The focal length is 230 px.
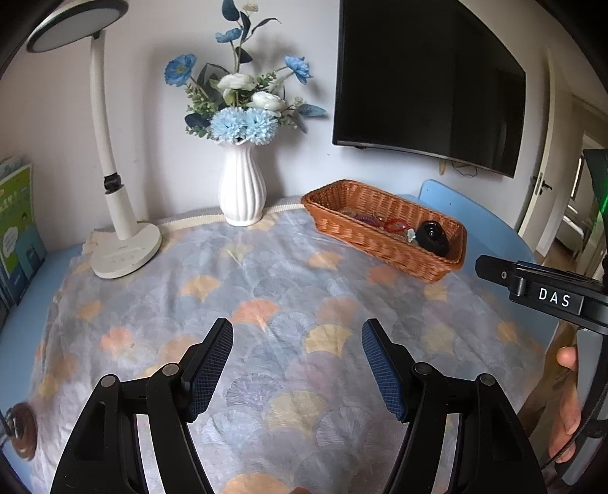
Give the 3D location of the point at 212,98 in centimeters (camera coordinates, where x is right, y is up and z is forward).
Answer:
(-16.4, 30.3, 34.4)

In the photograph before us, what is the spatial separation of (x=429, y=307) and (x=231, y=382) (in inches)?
10.79

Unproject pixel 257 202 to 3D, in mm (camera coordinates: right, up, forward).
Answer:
(-76, 105, 419)

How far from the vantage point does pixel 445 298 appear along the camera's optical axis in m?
0.309

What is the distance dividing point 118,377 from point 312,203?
379 mm

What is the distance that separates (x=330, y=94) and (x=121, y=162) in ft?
1.565

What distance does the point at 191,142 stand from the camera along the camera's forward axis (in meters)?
0.398

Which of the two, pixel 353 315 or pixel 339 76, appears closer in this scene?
pixel 353 315

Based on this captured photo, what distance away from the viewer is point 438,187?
1.877 feet

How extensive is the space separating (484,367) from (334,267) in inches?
10.59

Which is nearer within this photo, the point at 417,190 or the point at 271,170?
the point at 271,170

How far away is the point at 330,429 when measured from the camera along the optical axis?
0.172m

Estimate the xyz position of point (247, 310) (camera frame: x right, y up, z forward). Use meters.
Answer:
(-0.065, -0.064, 0.285)

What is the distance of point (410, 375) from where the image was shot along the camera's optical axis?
0.071m

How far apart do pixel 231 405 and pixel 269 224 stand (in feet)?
1.116

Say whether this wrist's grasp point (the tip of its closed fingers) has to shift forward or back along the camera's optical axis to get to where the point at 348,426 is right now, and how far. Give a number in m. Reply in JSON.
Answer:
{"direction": "forward", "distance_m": 0.043}

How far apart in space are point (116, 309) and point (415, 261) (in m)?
0.444

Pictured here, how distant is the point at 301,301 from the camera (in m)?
0.303

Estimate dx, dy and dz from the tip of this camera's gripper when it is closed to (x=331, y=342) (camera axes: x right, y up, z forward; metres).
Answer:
(0.037, -0.059, 0.122)

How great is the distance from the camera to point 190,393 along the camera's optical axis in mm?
63

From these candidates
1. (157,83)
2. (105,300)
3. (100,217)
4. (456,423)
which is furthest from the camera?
(100,217)

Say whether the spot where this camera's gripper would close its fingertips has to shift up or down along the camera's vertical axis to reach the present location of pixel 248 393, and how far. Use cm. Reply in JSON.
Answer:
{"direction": "down", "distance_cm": 9.6}

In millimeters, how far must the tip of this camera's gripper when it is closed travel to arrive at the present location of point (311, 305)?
169

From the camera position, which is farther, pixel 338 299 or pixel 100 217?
pixel 100 217

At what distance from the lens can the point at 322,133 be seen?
0.483 m

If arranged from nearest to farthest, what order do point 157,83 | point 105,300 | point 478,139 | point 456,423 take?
1. point 456,423
2. point 105,300
3. point 157,83
4. point 478,139

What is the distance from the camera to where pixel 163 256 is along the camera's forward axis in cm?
36.0
